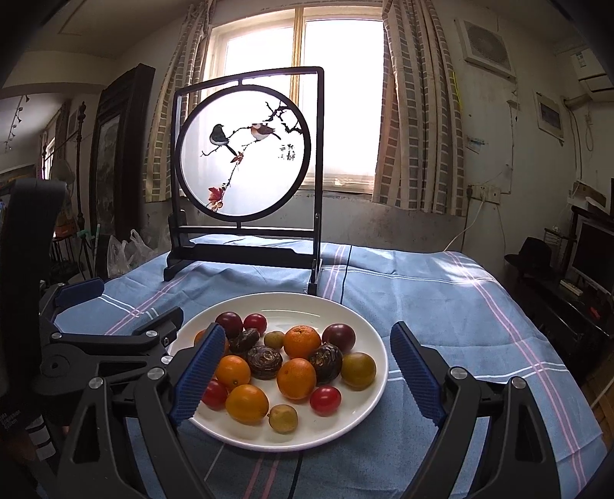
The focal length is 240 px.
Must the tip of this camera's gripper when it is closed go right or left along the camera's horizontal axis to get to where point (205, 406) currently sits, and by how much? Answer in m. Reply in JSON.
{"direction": "left", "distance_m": 0.106}

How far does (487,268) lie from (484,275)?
719 millimetres

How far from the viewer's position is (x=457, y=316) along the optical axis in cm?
35.4

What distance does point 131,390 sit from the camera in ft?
0.202

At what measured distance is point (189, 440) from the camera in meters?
0.154

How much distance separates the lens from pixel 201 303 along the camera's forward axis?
1.292 feet

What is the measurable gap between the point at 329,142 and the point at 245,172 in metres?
0.787

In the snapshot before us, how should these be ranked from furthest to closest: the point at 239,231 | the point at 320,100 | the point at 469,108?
the point at 469,108
the point at 239,231
the point at 320,100

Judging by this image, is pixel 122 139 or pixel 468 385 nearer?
pixel 468 385

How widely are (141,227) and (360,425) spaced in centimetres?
173.9

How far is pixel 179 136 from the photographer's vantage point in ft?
1.353

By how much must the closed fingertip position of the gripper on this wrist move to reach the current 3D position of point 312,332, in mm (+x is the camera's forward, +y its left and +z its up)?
(142, -4, -47)

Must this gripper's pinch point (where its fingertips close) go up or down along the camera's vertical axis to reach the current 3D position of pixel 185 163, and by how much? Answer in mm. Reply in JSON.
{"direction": "up", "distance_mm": 253}

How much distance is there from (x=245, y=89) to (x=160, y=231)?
1.037 metres

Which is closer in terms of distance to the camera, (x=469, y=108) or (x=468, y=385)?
(x=468, y=385)

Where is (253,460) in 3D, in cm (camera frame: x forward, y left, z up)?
(14.9, 4.8, -17.5)

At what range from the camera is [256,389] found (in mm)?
188

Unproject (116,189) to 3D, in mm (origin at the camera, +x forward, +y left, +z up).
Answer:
(1115, 1264, 470)

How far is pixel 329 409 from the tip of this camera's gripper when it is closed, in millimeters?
119

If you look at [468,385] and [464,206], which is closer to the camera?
[468,385]

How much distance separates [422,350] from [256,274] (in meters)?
0.461

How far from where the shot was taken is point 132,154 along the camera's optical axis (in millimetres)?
1112

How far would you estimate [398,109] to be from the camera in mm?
767

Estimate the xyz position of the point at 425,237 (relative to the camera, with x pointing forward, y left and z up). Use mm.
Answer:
(1072, -578, 121)

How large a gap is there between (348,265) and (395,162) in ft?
1.935

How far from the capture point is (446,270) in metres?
0.542

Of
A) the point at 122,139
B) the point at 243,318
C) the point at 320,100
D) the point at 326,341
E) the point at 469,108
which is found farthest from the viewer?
the point at 122,139
